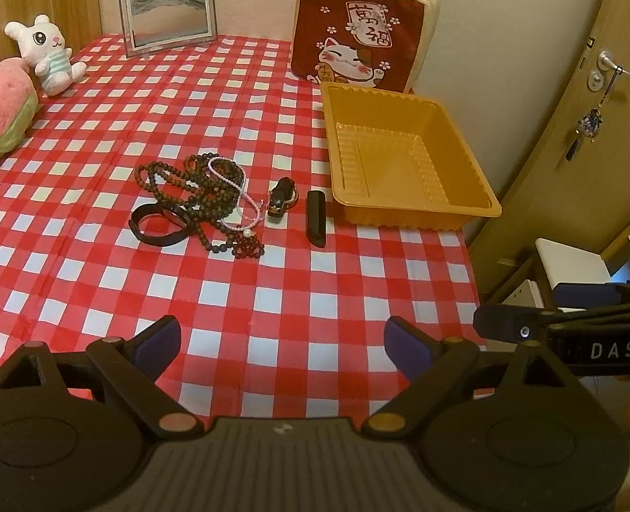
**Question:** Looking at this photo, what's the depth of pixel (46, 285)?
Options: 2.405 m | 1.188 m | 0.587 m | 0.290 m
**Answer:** 0.290 m

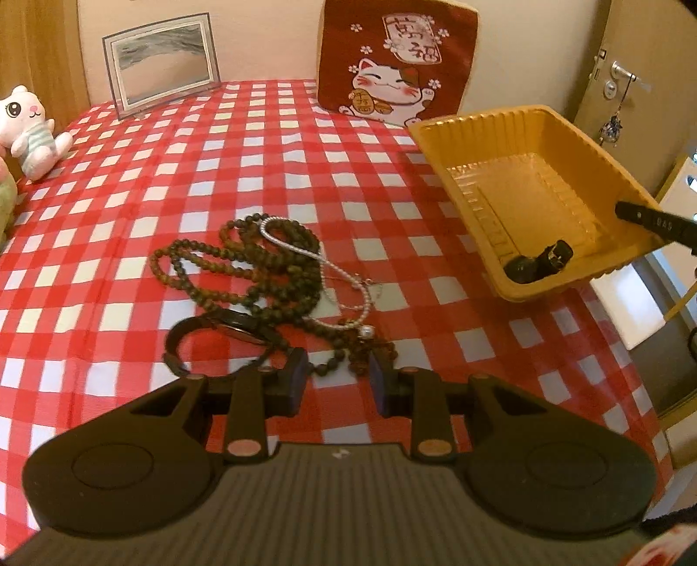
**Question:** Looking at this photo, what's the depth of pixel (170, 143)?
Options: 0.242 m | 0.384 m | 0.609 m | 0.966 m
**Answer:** 0.384 m

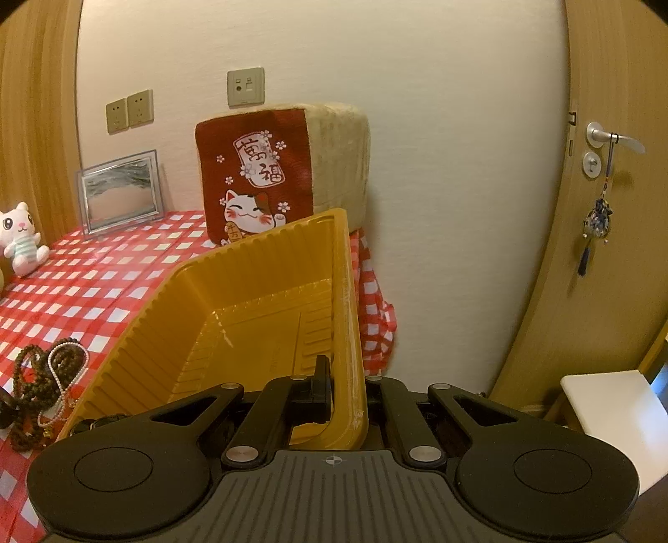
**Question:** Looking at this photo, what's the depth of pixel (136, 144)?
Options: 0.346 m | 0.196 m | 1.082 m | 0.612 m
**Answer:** 0.612 m

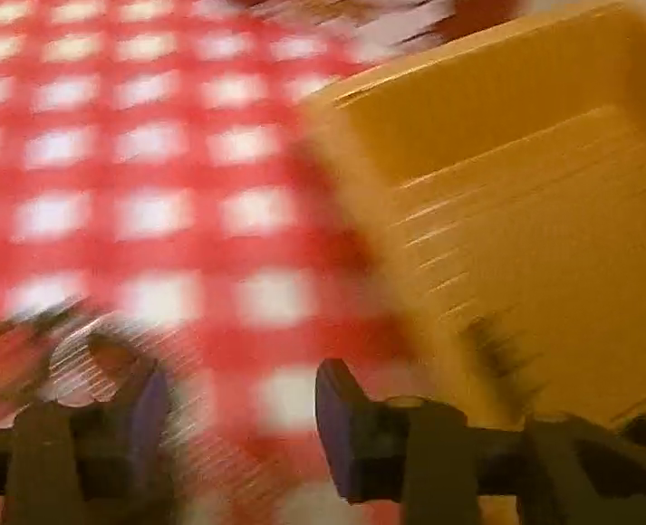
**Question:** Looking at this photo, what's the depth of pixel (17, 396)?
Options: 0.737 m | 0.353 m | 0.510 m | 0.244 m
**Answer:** 0.244 m

